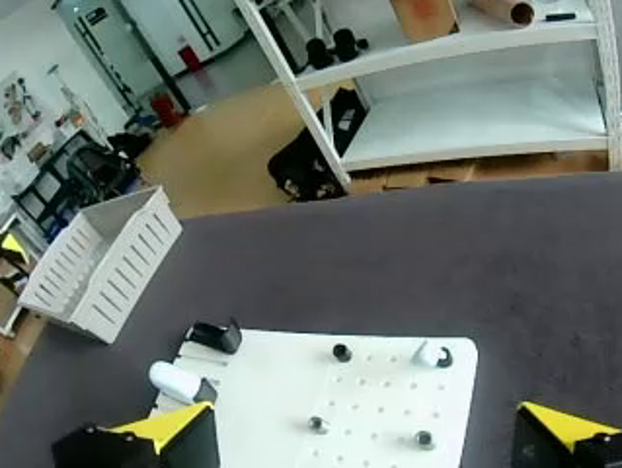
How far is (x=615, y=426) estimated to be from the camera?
0.176 metres

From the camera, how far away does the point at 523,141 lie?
1291 millimetres

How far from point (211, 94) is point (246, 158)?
1.994 m

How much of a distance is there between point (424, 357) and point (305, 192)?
1.606 meters

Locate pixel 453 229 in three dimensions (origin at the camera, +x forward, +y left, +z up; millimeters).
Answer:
(360, -129, 5)

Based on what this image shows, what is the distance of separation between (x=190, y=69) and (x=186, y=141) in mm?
1016

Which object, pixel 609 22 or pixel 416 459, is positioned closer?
pixel 416 459

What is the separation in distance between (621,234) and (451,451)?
218 mm

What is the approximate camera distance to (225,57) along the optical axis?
13.315 feet

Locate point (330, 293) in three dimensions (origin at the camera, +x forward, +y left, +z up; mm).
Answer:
(379, -18, -55)

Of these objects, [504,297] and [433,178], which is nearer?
[504,297]

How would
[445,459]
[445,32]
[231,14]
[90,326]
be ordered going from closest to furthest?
1. [445,459]
2. [90,326]
3. [445,32]
4. [231,14]

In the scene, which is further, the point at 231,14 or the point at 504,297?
the point at 231,14

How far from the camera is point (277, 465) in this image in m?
0.271

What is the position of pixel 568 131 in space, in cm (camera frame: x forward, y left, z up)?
(121.6, -88.4, 38.3)

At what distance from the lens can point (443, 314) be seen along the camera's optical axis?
30.2cm

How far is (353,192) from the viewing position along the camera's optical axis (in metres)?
1.745

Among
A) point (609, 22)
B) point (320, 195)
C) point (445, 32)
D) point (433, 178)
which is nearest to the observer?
point (609, 22)

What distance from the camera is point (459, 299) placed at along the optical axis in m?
0.305

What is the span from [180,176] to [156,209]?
2.632 m

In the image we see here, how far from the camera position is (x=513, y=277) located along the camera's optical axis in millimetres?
291

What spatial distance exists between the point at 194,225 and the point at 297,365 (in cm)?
35.7

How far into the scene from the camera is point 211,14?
3.481 m
